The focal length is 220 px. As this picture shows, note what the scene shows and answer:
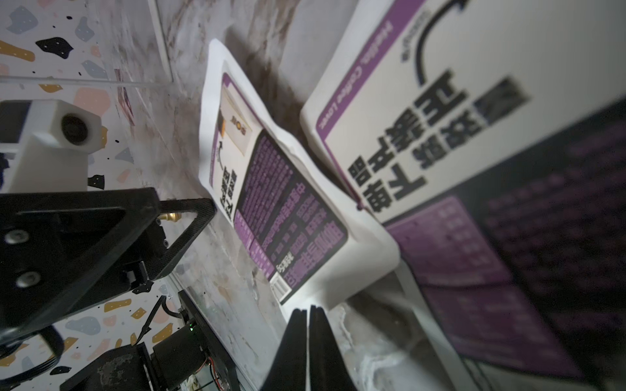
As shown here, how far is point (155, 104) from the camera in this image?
233mm

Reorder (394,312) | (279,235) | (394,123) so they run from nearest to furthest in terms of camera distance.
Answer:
(394,123) < (394,312) < (279,235)

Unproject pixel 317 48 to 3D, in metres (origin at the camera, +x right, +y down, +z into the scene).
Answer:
(0.003, -0.047, 0.076)

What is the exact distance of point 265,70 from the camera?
98 mm

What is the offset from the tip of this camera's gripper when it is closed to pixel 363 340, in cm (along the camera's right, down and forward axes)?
(2.4, 1.1, 0.4)

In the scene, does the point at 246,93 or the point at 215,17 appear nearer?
the point at 246,93

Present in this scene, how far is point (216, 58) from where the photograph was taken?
0.345 feet

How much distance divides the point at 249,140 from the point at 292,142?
2.8 cm

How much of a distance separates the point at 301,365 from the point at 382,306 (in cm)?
3.9

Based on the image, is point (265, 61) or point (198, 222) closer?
point (265, 61)

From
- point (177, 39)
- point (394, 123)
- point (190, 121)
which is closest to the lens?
point (394, 123)

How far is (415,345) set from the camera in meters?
0.08

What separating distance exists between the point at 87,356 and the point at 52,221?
64.2 centimetres

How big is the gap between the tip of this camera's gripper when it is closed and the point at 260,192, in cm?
5.8

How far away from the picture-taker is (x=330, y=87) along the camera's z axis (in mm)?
71

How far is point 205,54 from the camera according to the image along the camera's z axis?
13.2 cm

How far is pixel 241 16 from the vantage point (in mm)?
100

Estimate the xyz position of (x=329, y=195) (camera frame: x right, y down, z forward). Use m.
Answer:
(0.007, 0.000, 0.077)

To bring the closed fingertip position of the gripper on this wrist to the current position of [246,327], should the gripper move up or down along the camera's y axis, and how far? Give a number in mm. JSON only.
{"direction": "down", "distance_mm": 68}

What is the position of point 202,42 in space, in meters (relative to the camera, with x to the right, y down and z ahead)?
(-0.063, -0.084, 0.131)

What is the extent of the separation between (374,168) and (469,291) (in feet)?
0.12

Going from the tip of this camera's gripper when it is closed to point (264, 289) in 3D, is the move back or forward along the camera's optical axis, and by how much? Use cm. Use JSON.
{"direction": "forward", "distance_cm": 6.4}

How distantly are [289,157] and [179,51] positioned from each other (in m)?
0.14

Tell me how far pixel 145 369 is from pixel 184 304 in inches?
3.89

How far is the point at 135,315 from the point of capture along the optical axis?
1.824ft

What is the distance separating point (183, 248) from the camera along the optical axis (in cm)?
18.6

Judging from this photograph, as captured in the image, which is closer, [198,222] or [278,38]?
[278,38]
